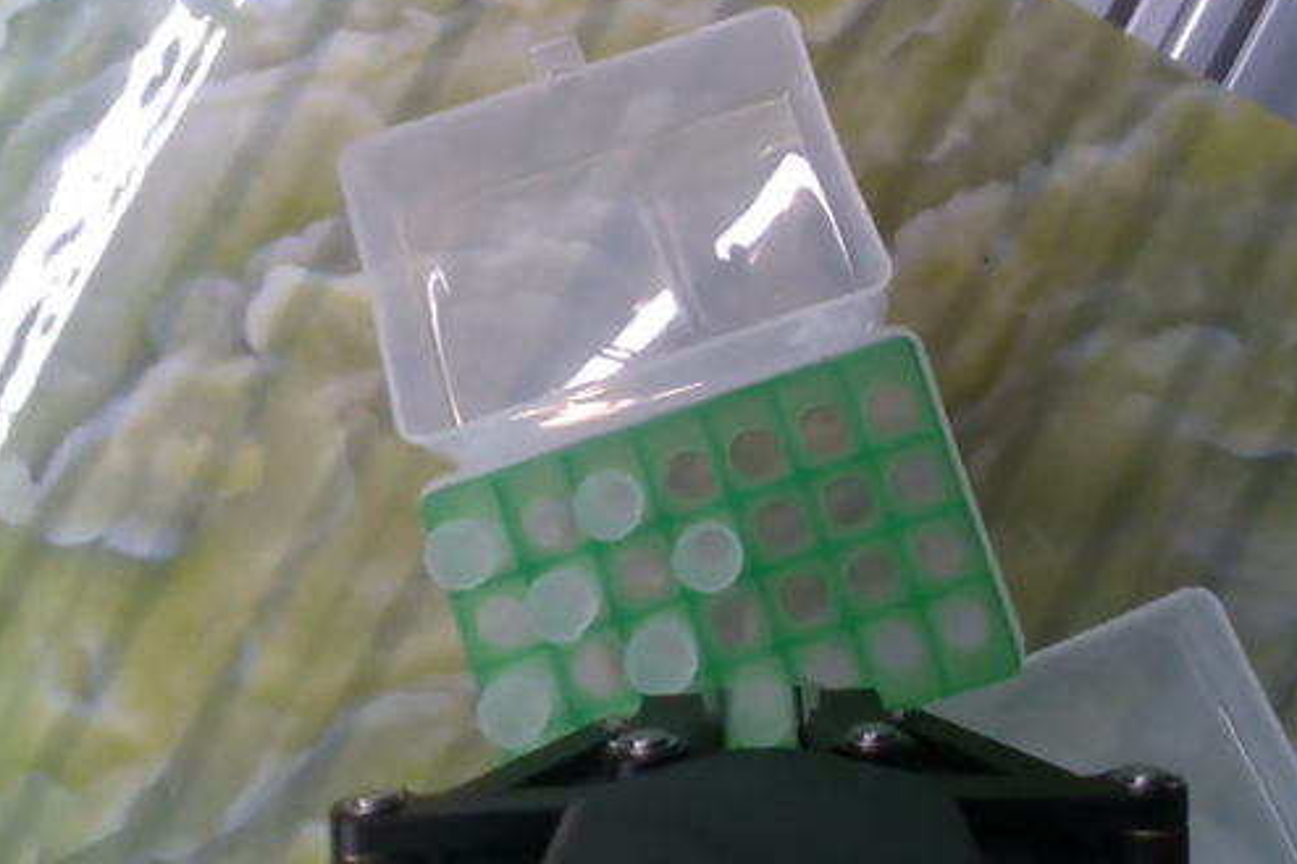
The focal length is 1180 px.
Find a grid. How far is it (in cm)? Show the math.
Location: (841, 597)
Edges: (471, 666), (969, 500)
Size in the image = sqrt((969 - 471)^2 + (666 - 500)^2) = 525 px
Actual size ≈ 11.8 cm
Depth = focal length * actual size / size in the image = 1180 * 11.8 / 525 = 26.5 cm
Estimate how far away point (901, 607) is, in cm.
27.0
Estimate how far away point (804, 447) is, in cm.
27.1
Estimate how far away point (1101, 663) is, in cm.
40.3
